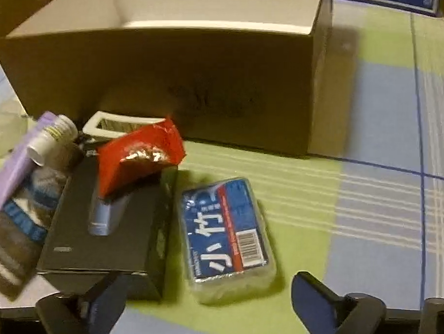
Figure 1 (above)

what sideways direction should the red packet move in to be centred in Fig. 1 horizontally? right
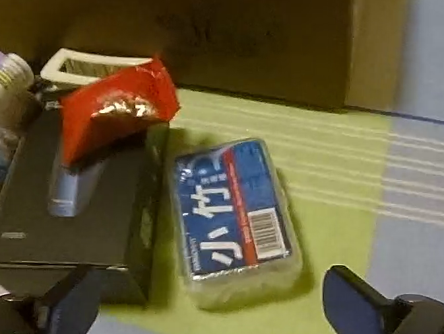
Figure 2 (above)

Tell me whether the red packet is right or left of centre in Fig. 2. left
